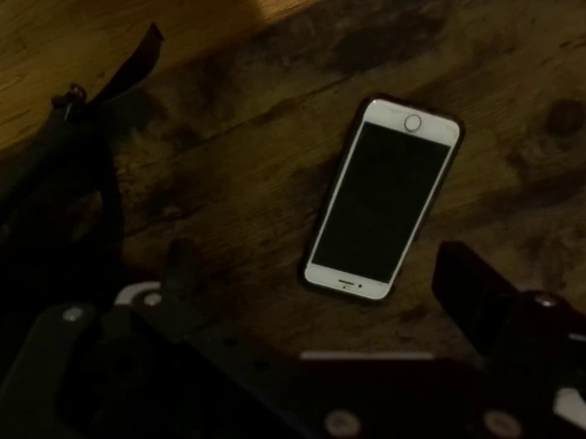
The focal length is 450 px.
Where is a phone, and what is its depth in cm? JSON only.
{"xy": [405, 139], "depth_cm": 29.1}
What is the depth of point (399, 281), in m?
0.334
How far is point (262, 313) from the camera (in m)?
0.346
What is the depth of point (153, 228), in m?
0.325
